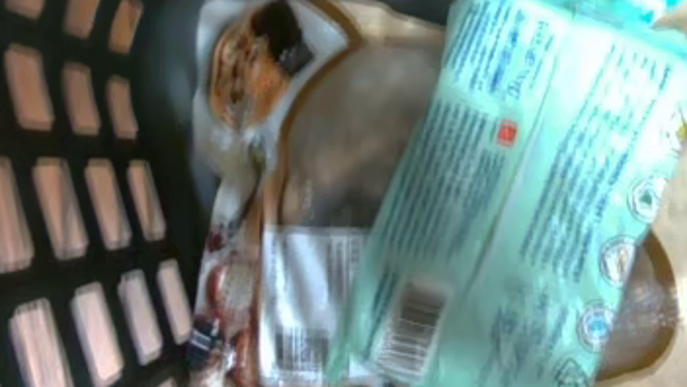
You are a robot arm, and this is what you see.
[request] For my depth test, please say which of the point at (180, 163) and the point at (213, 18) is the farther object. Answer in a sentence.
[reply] Looking at the point at (180, 163) and the point at (213, 18), the one further back is the point at (180, 163).
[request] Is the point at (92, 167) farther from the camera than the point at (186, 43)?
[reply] Nope
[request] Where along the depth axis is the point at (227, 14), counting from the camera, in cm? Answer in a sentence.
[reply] The scene depth at the point at (227, 14) is 19.2cm.
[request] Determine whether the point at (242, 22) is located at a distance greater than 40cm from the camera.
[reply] Nope
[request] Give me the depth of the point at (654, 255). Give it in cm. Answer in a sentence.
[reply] The z-distance from the camera to the point at (654, 255) is 18.4cm.
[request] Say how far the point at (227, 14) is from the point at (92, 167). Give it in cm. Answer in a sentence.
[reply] The 3D distance between the point at (227, 14) and the point at (92, 167) comes to 6.0cm.
